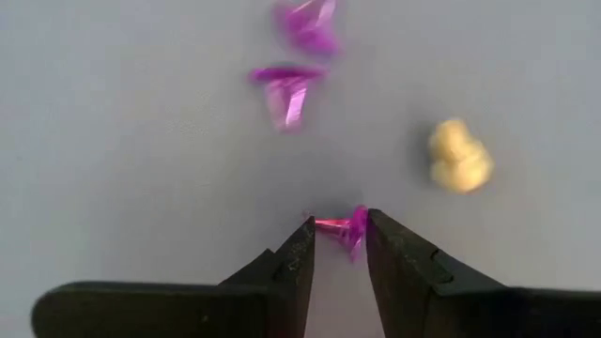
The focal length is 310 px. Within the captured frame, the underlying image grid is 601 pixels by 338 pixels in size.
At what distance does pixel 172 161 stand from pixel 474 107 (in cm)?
10.8

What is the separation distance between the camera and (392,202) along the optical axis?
112mm

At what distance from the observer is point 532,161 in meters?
0.115

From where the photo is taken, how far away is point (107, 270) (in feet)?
0.345

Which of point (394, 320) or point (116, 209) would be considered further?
point (116, 209)

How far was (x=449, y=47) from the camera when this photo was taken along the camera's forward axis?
0.106 m

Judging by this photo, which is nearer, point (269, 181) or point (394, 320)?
point (394, 320)

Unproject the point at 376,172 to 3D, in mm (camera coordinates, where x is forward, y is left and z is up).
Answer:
(109, -26, 0)

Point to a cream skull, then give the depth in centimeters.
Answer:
(458, 154), 9.9 centimeters

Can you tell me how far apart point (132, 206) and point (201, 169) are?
26 mm

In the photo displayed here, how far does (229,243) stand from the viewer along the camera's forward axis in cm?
10.8

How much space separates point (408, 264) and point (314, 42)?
74mm

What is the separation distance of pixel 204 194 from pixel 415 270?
0.072 m

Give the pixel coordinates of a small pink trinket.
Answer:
[343,228]

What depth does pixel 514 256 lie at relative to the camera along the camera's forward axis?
12.0 cm

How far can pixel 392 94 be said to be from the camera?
4.17 inches

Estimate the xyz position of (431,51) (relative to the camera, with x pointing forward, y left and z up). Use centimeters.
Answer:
(10.5, -4.5, 4.2)

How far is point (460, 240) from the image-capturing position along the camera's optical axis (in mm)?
117
